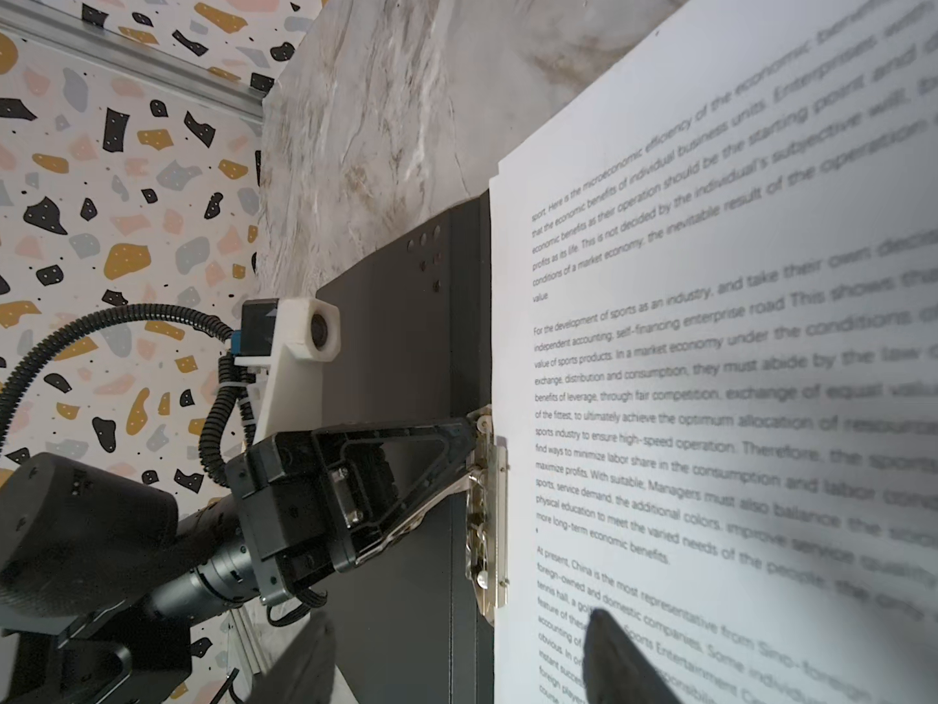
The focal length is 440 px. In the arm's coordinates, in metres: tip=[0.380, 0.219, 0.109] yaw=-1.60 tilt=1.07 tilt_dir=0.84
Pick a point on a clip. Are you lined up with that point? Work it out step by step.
Clip: at (490, 512)
Going straight down, the gripper lands at: (661, 567)
Gap right in the image ≈ -0.082 m
Gap up in the image ≈ 0.009 m
Image right, in the arm's axes = (cos(yaw), sin(yaw)) = (cos(-1.60), sin(-1.60)) = (-0.029, -1.000)
Image up, in the arm's axes = (-sin(yaw), cos(yaw)) = (1.000, -0.029)
Move = gap right × image right + gap up × image up = -0.082 × (-0.029, -1.000) + 0.009 × (1.000, -0.029) = (0.011, 0.082) m
Target = tip + move = (0.380, 0.219) + (0.011, 0.082) = (0.391, 0.301) m
Distance to move = √(0.011² + 0.082²) = 0.083 m
Lined up (within 0.02 m)? 0.083 ≥ 0.02, so no
